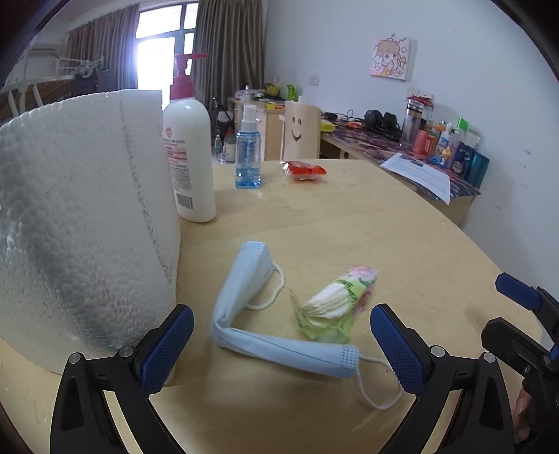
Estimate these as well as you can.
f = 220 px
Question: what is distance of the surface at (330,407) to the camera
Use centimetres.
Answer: Roughly 11.2cm.

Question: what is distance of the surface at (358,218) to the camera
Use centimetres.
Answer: Roughly 28.8cm.

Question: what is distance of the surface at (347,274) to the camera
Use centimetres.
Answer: Roughly 16.4cm.

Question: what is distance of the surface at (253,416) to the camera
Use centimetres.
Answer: Roughly 10.5cm.

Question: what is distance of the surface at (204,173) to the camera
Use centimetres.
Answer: Roughly 21.3cm.

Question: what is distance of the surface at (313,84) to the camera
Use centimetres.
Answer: Roughly 157.8cm.

